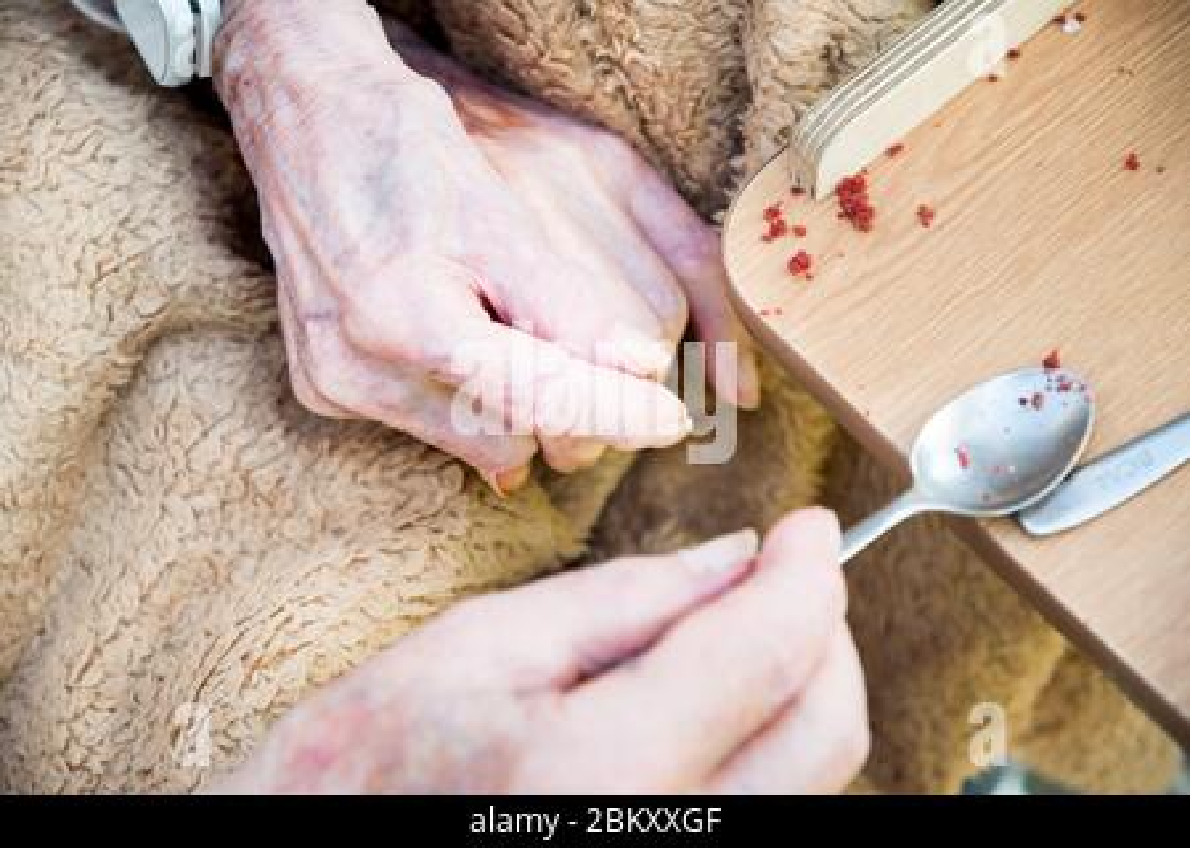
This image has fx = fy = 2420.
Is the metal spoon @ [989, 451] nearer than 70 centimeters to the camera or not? yep
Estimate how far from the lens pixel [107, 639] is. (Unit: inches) 26.6 inches or so.
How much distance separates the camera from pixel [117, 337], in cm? Pixel [117, 337] sits about 67.2 centimeters away.
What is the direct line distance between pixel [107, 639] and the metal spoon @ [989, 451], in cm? About 26.2 centimeters.
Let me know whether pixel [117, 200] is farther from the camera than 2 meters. nope
